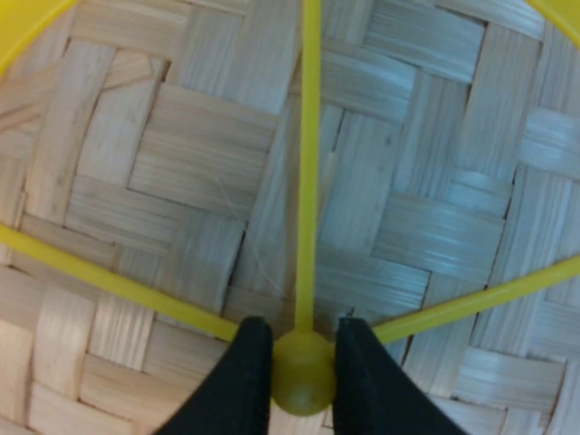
<question>From where this photo was taken, how far away is the point at (348,196)? Measure in cm.</question>
<answer>12.4</answer>
<question>From where this photo was taken, how far away is the point at (293,81)? Measure in cm.</question>
<answer>12.4</answer>
<question>From where this photo was taken, how far away is the point at (51,108)? Measure in cm.</question>
<answer>12.9</answer>
<question>From where this photo was taken, how far away is the point at (315,217)? Measure in cm.</question>
<answer>12.4</answer>
<question>From where this photo was taken, how far away is the point at (338,295)? Measure in cm.</question>
<answer>12.3</answer>
<question>From where this photo was taken, how far away is the point at (326,148)? Measure in cm.</question>
<answer>12.4</answer>
<question>Give me the depth of the point at (345,55). Measure in cm.</question>
<answer>12.4</answer>
